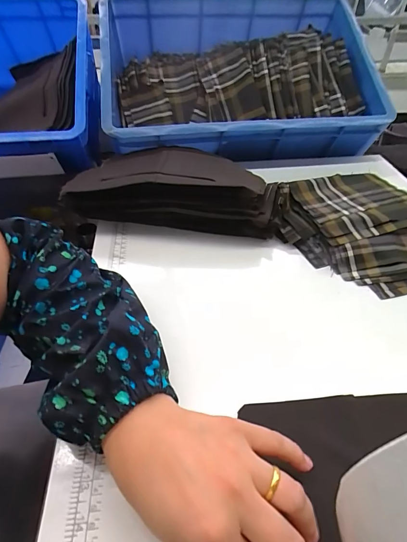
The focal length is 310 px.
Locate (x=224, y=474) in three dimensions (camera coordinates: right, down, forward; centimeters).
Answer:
(1.2, 12.2, 18.7)

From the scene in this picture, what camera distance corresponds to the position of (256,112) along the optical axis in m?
0.592

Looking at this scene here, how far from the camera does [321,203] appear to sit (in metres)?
0.451

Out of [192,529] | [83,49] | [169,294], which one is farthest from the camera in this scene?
[83,49]

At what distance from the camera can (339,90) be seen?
637mm

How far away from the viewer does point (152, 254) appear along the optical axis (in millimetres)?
430

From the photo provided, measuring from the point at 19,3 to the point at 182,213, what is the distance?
1.681 ft

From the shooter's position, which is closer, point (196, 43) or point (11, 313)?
point (11, 313)

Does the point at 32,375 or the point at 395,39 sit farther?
the point at 395,39

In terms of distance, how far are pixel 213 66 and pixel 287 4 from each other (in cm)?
21.5

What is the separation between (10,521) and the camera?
1.141ft

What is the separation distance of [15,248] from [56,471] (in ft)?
0.617

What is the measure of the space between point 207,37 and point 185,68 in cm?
21.7

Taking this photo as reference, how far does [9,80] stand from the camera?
68.1 centimetres

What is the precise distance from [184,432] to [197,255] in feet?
0.826

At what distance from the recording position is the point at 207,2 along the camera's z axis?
648mm

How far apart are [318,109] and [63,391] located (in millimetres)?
640

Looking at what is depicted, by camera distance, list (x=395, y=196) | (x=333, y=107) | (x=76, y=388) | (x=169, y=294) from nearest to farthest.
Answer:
(x=76, y=388) < (x=169, y=294) < (x=395, y=196) < (x=333, y=107)

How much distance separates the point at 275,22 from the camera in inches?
27.19

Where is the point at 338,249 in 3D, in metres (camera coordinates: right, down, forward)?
(0.176, -0.028, 0.408)

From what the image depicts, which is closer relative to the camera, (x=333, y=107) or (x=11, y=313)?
(x=11, y=313)

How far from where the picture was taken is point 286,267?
1.367 feet

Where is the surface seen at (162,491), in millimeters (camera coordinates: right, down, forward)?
(-24, 132, 188)
